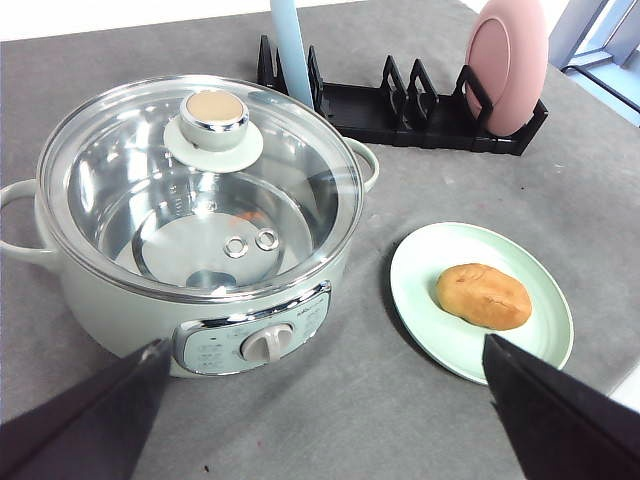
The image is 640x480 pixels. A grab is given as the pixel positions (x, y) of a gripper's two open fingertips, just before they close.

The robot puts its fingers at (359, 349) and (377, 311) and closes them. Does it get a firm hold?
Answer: No

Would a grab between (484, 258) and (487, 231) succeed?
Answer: Yes

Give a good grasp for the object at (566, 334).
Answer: [[540, 333], [581, 367]]

